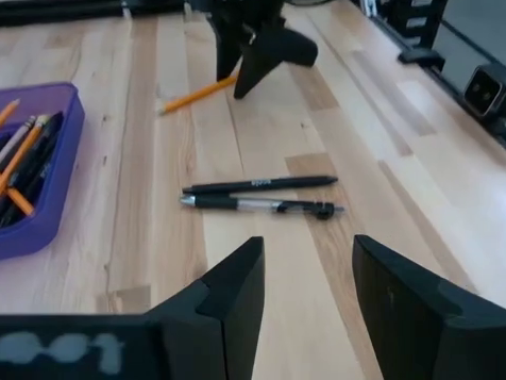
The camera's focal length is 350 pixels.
1. The purple box @ 17,241 would fall on which page of a book spread, left or right, if the image is printed as-is?
left
2. Would the purple box @ 17,241 be on the left or right hand side of a person facing the camera head-on?
right
